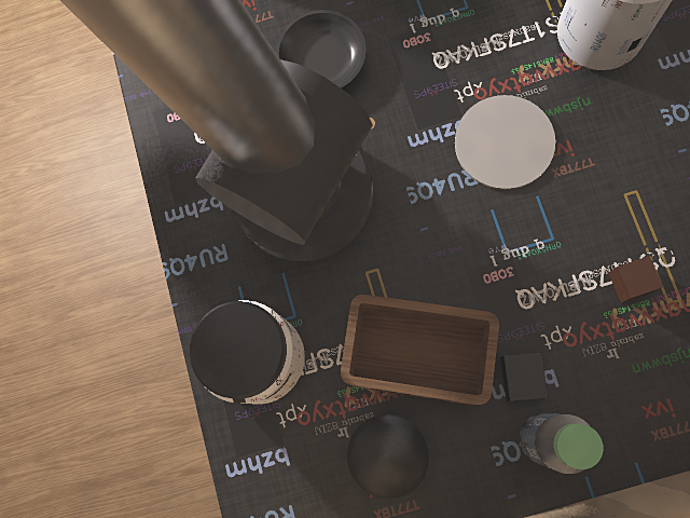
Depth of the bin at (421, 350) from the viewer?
63.3 cm
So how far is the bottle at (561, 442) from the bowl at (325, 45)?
42.8 cm
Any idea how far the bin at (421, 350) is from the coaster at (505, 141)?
20.7 cm
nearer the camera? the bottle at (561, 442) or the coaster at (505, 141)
The bottle
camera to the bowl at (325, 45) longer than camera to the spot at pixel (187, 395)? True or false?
False
